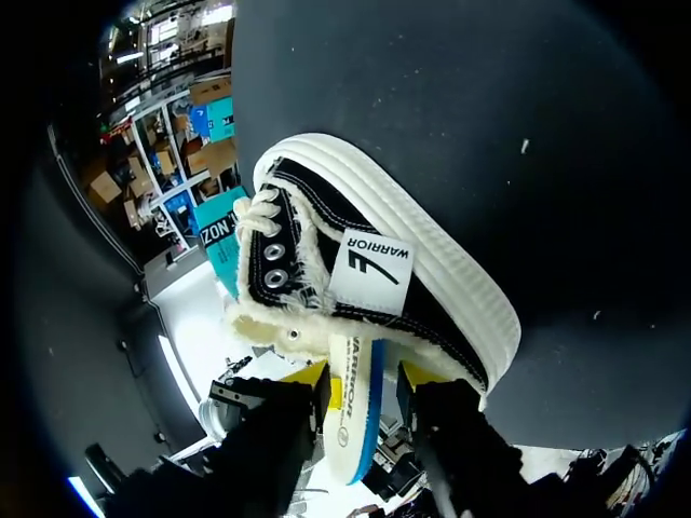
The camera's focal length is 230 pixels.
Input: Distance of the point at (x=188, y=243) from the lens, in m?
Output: ~2.857 meters
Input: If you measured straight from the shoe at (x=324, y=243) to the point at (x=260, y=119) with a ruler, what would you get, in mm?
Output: ~255 millimeters
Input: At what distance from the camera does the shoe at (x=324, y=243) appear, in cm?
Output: ~12.2 centimeters
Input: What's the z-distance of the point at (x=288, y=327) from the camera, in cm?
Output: ~10.0 centimeters
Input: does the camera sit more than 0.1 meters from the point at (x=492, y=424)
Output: Yep
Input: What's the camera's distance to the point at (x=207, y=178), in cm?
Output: ~224.4 centimeters
